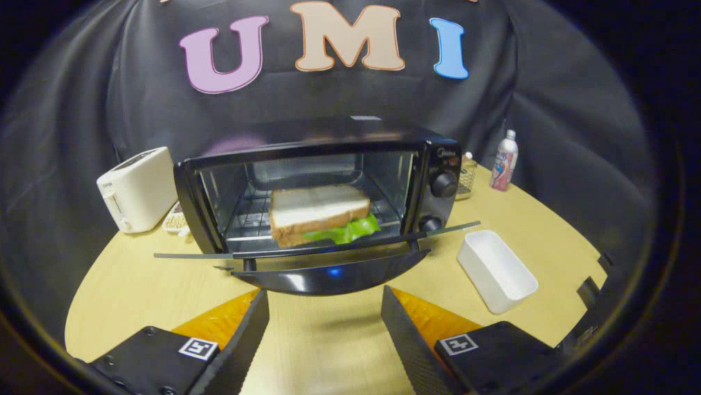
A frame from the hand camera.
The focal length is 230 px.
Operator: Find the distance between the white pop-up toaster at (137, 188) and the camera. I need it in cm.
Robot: around 29.5 centimetres
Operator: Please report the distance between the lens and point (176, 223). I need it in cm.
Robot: around 34.4 centimetres
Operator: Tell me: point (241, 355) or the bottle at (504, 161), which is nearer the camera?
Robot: point (241, 355)
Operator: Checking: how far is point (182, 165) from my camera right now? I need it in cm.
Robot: around 17.9 centimetres
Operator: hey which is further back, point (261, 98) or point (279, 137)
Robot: point (261, 98)
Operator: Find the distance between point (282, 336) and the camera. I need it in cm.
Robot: around 20.4 centimetres
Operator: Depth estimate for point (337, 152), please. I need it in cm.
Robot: around 21.8 centimetres
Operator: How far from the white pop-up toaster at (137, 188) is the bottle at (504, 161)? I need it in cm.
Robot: around 88.8 centimetres
